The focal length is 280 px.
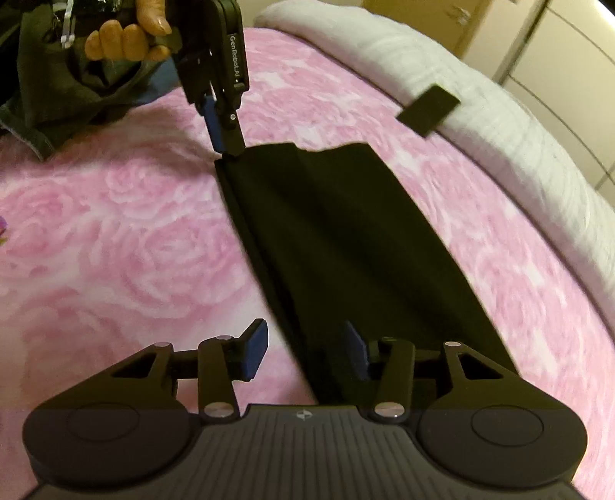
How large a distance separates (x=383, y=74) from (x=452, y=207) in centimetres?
36.9

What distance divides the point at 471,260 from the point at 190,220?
29.6cm

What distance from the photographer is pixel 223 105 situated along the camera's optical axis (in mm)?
192

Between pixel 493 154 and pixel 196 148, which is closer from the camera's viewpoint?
pixel 196 148

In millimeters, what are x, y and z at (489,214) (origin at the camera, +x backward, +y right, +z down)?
(-366, 287, -70)

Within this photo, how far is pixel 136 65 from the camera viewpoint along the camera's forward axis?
9.68 inches

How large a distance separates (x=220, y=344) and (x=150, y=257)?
0.126m

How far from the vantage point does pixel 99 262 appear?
16.9 cm

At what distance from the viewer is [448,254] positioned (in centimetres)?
26.1

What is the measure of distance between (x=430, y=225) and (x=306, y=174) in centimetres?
14.3

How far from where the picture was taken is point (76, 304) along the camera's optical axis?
5.75 inches

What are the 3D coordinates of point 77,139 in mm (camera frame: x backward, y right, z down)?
(-229, -256, -137)

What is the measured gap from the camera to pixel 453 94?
0.467m

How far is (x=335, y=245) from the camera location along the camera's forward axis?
21.1 cm

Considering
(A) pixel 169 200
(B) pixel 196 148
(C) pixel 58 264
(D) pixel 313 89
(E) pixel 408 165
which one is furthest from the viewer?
(D) pixel 313 89

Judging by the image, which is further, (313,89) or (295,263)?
(313,89)

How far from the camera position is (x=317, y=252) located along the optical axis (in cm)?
20.2

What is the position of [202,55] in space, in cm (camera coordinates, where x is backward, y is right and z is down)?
(-17.0, -7.7, -15.8)

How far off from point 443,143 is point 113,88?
54.2 cm

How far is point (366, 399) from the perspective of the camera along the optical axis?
0.154m

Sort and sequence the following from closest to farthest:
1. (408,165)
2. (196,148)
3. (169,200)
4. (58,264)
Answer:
1. (58,264)
2. (169,200)
3. (196,148)
4. (408,165)

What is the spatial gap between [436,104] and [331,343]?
52.9 cm

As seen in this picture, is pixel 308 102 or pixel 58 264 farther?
pixel 308 102
